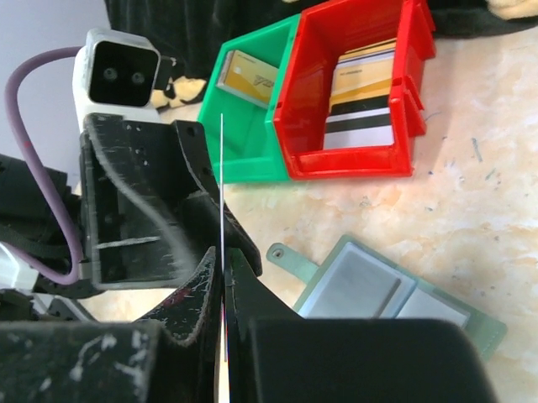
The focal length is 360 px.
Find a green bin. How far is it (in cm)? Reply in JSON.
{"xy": [255, 164], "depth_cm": 40.0}
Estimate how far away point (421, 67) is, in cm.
34.8
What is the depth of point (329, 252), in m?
0.352
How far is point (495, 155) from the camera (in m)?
0.290
